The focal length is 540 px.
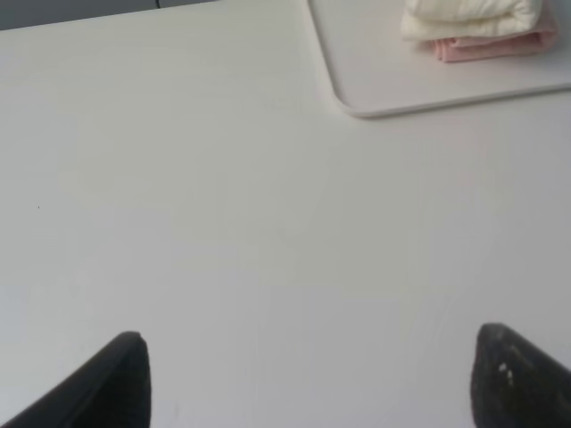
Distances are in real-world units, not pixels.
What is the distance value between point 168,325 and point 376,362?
6.14 inches

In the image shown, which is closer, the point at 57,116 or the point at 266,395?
the point at 266,395

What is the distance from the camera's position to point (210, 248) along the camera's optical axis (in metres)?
0.448

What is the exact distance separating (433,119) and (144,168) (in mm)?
279

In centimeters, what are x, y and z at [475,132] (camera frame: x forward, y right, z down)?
(51.9, 18.2, -7.6)

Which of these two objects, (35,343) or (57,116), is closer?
(35,343)

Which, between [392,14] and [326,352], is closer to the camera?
[326,352]

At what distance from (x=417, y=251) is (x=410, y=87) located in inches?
7.63

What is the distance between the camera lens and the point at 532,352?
0.297 ft

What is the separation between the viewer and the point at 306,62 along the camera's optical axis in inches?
22.66

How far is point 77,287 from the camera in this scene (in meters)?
0.429

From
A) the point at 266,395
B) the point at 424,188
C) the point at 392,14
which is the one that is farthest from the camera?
the point at 392,14

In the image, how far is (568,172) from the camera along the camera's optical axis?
1.611 feet

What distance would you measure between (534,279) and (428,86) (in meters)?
0.225

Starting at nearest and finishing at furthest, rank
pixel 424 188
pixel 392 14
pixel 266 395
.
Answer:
1. pixel 266 395
2. pixel 424 188
3. pixel 392 14

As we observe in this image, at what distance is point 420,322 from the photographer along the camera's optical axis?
0.410 metres

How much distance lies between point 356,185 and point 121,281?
21.5cm

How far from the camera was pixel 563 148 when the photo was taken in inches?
19.98

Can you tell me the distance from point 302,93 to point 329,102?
3.0cm

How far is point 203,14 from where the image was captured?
0.621 meters

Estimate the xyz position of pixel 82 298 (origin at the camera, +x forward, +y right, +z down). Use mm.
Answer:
(424, -156, 67)

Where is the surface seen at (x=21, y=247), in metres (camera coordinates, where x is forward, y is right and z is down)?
(0.450, -0.215, 0.029)

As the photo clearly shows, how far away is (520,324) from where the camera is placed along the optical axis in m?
0.409
